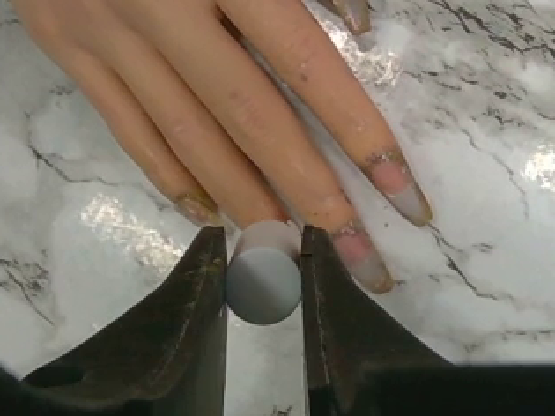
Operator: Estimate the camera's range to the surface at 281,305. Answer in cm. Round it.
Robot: Around 14 cm
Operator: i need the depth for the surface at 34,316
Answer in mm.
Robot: Around 222 mm
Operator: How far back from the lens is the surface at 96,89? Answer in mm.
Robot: Around 197 mm
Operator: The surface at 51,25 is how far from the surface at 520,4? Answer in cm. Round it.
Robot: Around 13 cm
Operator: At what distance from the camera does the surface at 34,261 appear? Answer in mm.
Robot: Around 221 mm
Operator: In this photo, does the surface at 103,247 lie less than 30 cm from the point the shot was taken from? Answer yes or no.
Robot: Yes
